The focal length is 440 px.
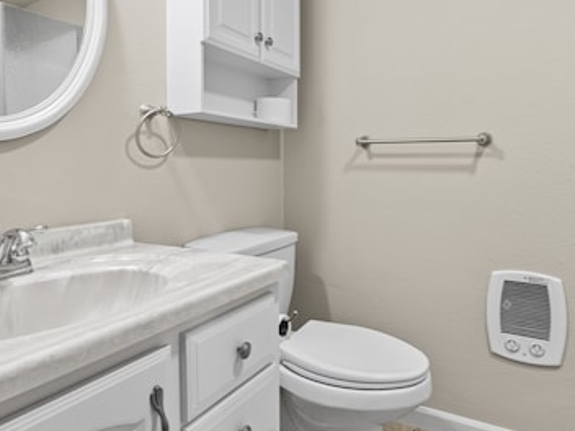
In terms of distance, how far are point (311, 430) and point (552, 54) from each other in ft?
4.73

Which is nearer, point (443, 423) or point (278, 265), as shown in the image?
point (278, 265)

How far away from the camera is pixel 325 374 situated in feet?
4.14

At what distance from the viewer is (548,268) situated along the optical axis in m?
1.48

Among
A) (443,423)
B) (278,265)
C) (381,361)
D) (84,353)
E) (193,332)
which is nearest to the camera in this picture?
(84,353)

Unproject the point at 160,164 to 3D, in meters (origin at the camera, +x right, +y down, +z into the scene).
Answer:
(-0.39, -0.17, 1.39)

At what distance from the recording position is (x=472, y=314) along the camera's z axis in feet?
5.32

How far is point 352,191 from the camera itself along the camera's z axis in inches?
71.5

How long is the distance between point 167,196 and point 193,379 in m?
0.77

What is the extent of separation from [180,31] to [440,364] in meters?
1.50

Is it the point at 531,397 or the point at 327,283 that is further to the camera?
the point at 327,283

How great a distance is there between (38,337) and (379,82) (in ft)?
4.89

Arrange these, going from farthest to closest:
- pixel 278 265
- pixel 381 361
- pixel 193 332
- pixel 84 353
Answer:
1. pixel 381 361
2. pixel 278 265
3. pixel 193 332
4. pixel 84 353

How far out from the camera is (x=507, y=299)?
155 centimetres

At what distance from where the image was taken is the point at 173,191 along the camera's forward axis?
4.75 feet

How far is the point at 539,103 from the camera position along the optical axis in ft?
4.71

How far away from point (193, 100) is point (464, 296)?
1173mm

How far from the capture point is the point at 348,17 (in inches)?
69.0

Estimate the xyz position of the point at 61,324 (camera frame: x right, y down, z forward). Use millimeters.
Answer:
(-457, 216, 944)

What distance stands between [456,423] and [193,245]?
117cm

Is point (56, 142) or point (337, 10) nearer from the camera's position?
point (56, 142)

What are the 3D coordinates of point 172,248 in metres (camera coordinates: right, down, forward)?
(-0.30, 0.08, 1.19)

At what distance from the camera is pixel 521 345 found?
5.06 feet
